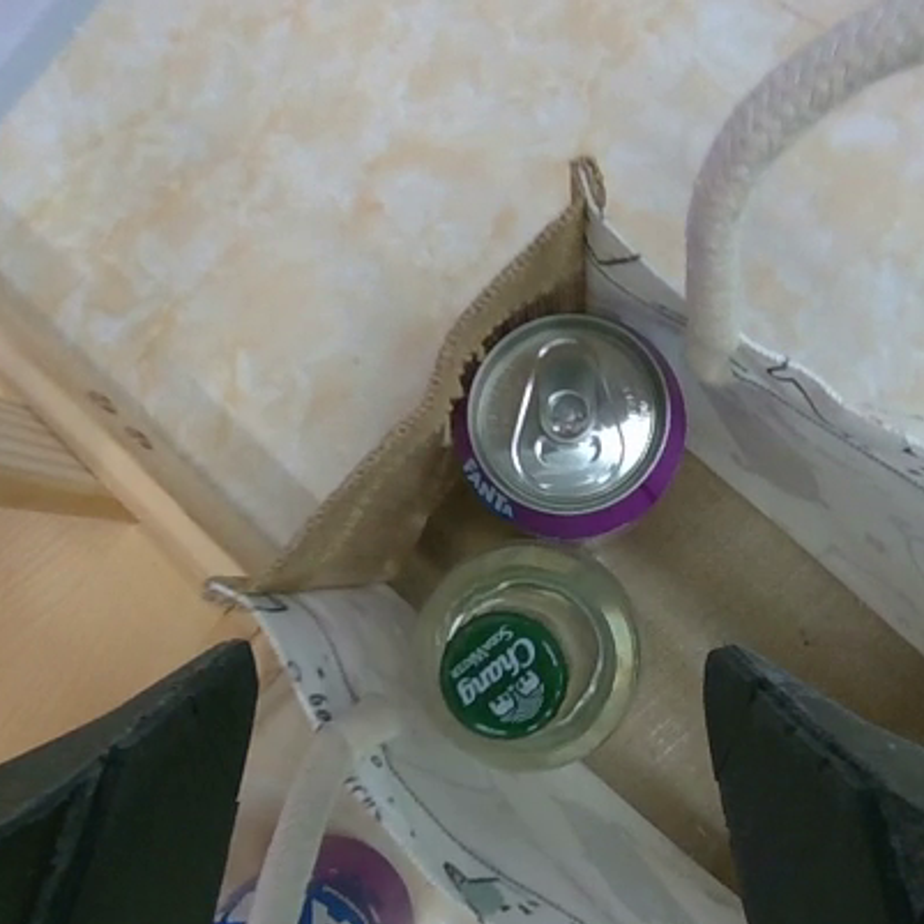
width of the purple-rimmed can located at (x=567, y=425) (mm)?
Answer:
roughly 61 mm
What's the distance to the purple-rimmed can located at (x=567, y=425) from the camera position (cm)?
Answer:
roughly 24.1 cm
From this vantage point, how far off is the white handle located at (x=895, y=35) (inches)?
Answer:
roughly 4.7 in
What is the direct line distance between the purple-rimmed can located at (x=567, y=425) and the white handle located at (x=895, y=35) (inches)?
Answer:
roughly 5.2 in
